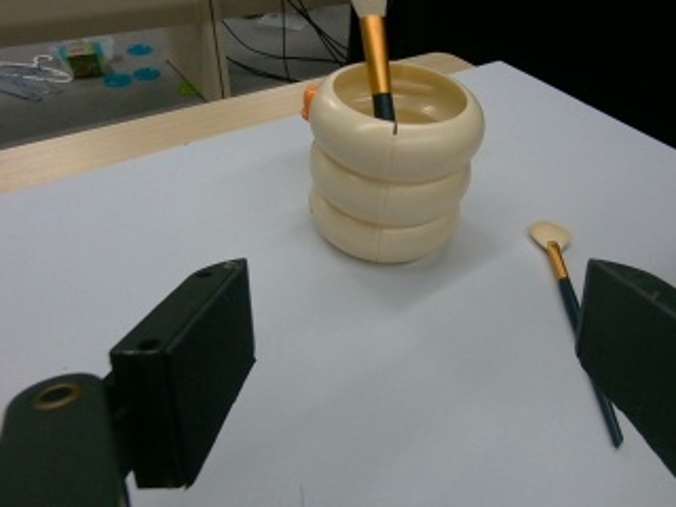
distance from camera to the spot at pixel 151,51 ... 86.2 inches.
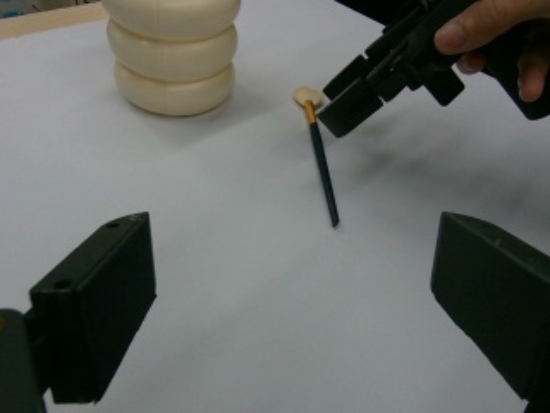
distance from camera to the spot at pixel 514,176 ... 12.9 inches.
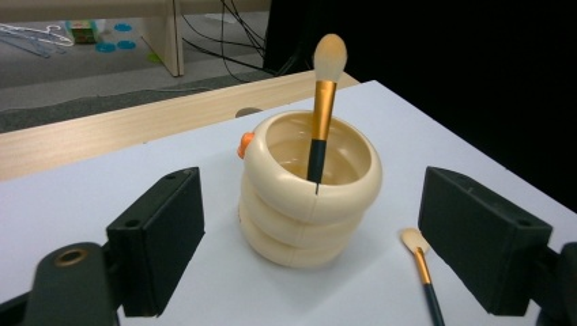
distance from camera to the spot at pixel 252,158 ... 7.9 inches.
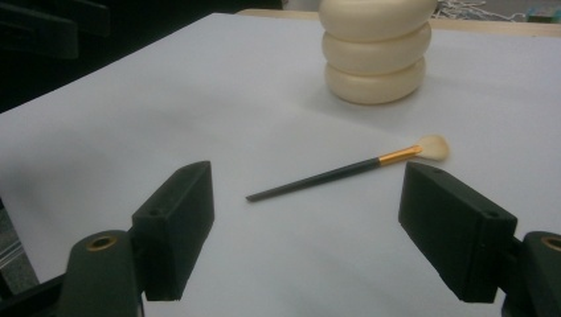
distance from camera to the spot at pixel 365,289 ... 6.5 inches.
